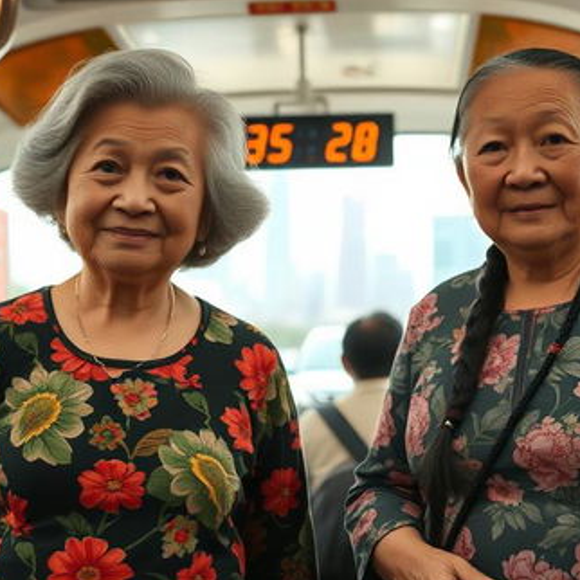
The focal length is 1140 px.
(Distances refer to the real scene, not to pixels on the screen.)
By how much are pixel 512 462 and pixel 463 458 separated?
62 mm

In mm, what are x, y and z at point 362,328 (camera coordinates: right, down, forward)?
(242, 129, 3777)

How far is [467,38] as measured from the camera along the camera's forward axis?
555 centimetres

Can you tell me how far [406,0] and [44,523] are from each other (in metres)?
4.02

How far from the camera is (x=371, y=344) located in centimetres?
373

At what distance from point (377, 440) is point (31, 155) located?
1.86 feet

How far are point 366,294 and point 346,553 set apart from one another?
3.33 m

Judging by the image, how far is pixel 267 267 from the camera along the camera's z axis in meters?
6.43

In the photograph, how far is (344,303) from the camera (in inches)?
254

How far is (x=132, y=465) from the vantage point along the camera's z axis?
48.9 inches

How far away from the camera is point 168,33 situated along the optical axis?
18.1 feet

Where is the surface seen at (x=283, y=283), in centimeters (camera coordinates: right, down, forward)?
(-4, -3, 641)

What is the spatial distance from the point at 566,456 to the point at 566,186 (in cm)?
31

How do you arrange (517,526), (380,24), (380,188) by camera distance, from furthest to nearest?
(380,188), (380,24), (517,526)

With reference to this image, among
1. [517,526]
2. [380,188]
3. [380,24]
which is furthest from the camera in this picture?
[380,188]

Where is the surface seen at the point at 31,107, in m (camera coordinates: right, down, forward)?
(-1.33, -0.94, 5.89)

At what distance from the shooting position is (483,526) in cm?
128

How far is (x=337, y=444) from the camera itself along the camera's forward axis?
364cm

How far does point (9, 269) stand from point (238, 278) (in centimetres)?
130

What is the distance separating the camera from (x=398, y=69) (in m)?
6.10

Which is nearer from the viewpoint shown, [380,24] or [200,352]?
[200,352]

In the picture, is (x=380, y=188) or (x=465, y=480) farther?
(x=380, y=188)

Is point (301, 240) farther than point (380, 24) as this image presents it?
Yes
